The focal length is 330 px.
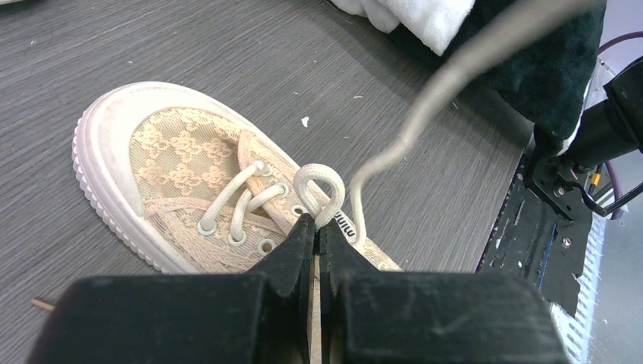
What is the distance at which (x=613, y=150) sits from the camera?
1.129 ft

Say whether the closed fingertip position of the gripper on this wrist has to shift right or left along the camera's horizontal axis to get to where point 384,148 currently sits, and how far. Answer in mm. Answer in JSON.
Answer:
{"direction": "right", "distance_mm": 58}

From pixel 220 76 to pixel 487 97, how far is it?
0.31 m

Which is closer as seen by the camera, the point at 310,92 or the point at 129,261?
the point at 129,261

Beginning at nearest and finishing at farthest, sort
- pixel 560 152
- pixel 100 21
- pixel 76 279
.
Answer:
pixel 76 279
pixel 100 21
pixel 560 152

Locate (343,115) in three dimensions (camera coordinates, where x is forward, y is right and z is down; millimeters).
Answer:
(285, 20, -60)

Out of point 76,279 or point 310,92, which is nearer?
point 76,279

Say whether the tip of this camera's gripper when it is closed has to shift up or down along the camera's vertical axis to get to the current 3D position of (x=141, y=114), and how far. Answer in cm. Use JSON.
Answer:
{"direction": "up", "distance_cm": 5.3}

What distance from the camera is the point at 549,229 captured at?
1.103 feet

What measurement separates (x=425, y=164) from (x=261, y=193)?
0.619ft

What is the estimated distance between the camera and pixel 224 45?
0.861 ft

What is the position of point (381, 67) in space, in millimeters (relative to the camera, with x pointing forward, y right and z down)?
(330, 61, -117)

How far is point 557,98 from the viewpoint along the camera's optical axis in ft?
0.98

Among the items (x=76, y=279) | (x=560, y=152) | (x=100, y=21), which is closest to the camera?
(x=76, y=279)

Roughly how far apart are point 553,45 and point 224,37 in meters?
0.29

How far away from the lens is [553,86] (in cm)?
29.7

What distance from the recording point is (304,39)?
30.2 cm

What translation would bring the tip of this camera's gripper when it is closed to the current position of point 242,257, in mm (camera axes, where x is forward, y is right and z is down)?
(4, -34, 17)

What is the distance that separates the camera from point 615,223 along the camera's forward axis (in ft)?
1.28

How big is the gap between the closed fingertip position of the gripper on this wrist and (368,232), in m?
0.11

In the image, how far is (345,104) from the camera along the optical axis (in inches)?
11.47

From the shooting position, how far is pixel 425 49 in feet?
1.22

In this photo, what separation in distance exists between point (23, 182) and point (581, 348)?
1.425 feet

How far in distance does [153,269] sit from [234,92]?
0.14m

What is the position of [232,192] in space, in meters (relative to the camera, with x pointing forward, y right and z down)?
(0.161, -0.044, 0.004)

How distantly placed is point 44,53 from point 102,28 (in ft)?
0.13

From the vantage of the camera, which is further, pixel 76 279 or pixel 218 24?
pixel 218 24
